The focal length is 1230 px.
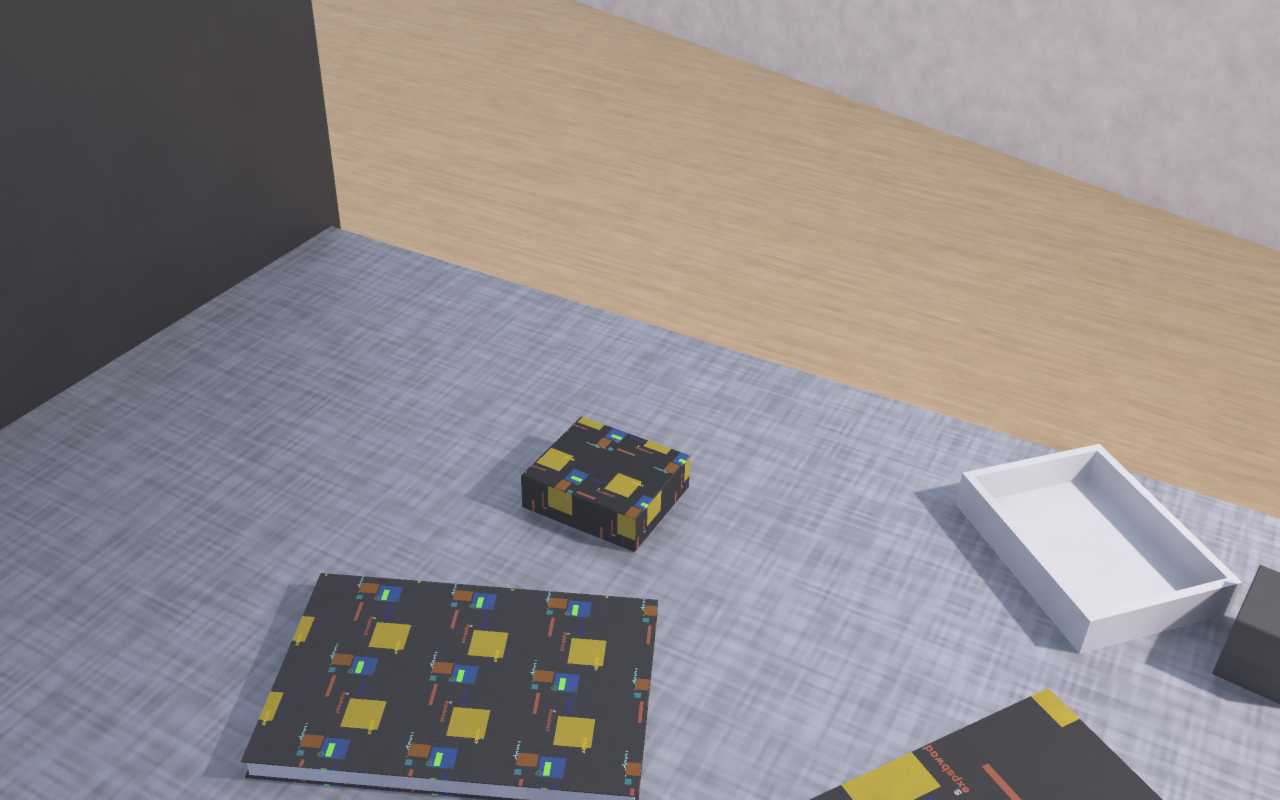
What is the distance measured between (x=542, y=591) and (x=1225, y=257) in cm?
267.9

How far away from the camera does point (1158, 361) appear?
100.49 inches

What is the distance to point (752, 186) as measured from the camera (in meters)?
3.170

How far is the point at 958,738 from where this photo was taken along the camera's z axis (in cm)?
61.7

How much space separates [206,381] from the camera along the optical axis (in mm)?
905

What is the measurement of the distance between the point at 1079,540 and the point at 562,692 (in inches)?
13.85

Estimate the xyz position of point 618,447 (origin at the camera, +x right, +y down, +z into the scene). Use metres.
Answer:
(-0.014, 0.031, 0.809)

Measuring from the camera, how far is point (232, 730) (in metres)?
0.649

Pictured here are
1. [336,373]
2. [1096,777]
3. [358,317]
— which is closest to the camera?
[1096,777]

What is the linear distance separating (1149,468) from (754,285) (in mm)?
927

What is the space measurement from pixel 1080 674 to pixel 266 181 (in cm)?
72.4

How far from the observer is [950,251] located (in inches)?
114.75

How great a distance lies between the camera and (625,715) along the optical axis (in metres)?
0.647

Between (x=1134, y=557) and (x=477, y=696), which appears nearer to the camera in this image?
(x=477, y=696)

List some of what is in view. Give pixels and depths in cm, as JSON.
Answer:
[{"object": "book", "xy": [461, 692], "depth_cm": 65.7}, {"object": "tray", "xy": [1095, 547], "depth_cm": 77.9}]

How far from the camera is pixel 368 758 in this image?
0.620 m

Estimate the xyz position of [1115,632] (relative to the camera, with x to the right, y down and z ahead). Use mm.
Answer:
(274, 134, 709)

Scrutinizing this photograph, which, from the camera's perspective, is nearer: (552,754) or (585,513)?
(552,754)
